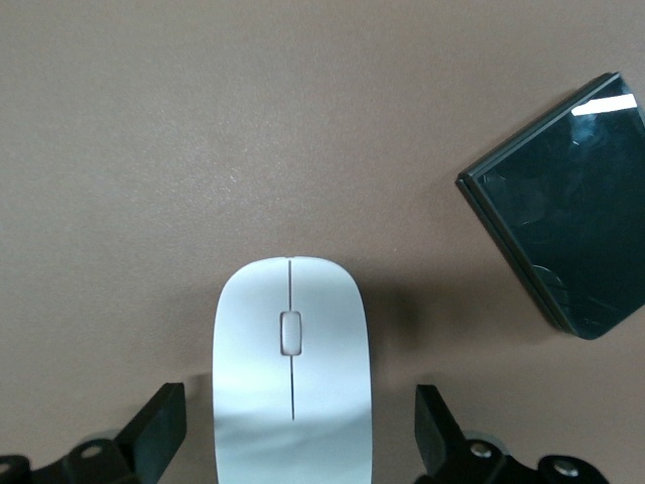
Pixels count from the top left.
The vector from the mouse near (290, 372) to the surface at (557, 272) has a length of 0.11 m.
Measured from the camera, the mouse near (290, 372) is 0.15 m away.
The distance of the surface at (207, 265) from the surface at (428, 294) is about 0.09 m.
The surface at (182, 156) is at a depth of 0.16 m.
The surface at (58, 436) appears at a camera distance of 0.16 m.
The surface at (58, 436) and the surface at (542, 75) are 0.25 m apart.
